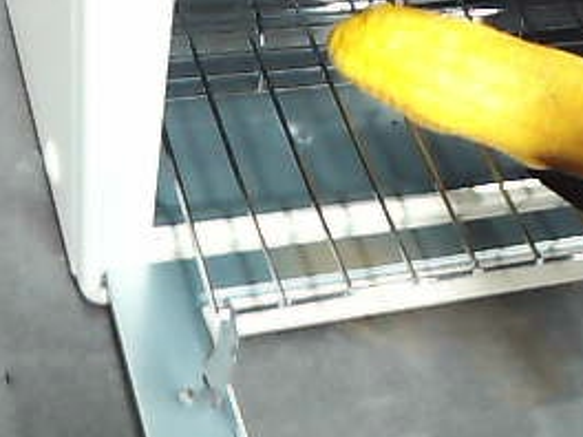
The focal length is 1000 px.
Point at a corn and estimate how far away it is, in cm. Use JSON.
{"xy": [553, 109], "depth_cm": 29.6}
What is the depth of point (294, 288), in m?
0.38
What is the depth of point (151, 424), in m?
0.33
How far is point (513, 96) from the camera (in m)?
0.30
